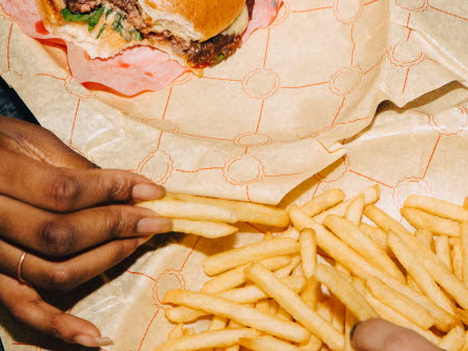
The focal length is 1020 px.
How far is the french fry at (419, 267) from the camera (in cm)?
42.7
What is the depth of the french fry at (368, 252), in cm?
43.8
